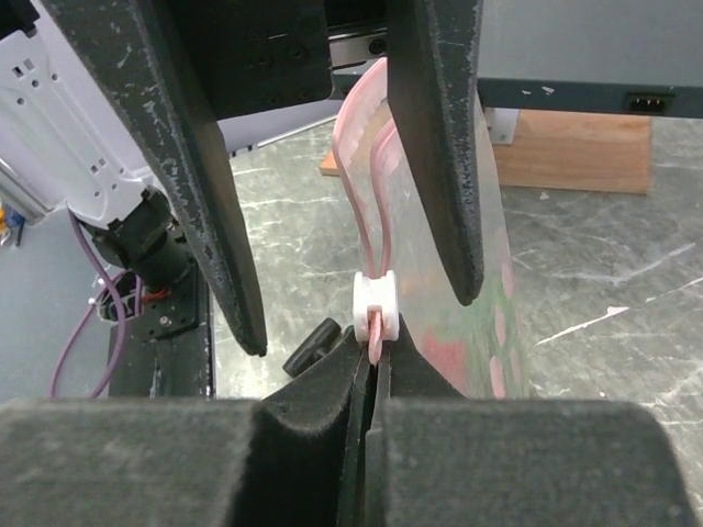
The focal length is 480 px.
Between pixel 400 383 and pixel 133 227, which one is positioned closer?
pixel 400 383

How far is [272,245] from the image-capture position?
25.71 inches

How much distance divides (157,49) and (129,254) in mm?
517

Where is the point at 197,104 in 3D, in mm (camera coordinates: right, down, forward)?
(-34, -35, 110)

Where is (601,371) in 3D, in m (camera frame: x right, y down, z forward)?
(0.232, 0.101, 0.420)

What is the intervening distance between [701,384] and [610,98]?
0.262 metres

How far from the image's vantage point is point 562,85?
336 millimetres

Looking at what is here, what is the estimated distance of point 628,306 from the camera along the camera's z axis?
450 mm

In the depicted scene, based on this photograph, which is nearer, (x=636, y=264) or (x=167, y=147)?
(x=167, y=147)

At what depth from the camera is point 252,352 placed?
0.109 metres

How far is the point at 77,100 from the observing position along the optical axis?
446mm

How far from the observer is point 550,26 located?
348 mm

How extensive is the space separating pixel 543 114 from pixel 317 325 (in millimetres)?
422

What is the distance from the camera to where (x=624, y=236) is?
0.501 metres

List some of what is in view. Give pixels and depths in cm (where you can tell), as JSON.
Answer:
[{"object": "pale pink zipper", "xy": [365, 236]}, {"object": "white slider", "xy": [377, 305], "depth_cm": 12.2}]

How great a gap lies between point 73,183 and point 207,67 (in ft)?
1.378

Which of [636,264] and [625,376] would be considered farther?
[636,264]

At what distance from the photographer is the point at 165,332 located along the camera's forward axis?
1.948ft
